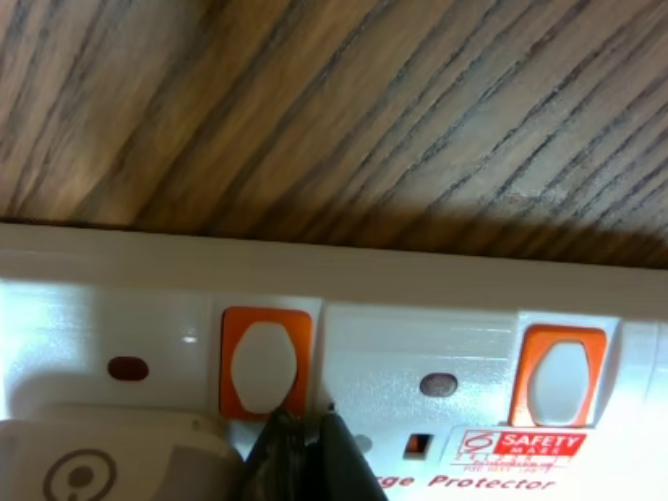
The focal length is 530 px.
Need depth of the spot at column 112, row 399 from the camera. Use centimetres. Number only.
9.2
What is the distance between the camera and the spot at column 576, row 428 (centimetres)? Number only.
10.6
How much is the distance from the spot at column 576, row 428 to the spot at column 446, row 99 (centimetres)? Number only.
6.9
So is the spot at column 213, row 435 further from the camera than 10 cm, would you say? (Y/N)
N.
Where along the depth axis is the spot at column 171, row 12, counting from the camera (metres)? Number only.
0.082
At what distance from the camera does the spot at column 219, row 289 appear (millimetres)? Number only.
90
